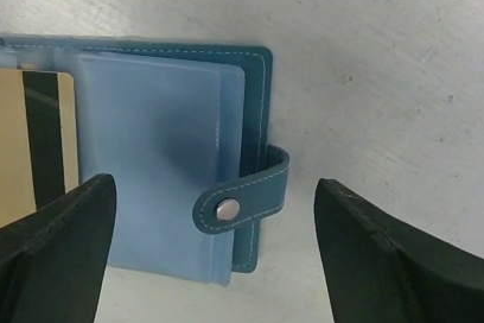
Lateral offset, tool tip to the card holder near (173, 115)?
left by 0.017 m
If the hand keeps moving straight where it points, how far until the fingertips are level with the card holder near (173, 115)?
0.041 m
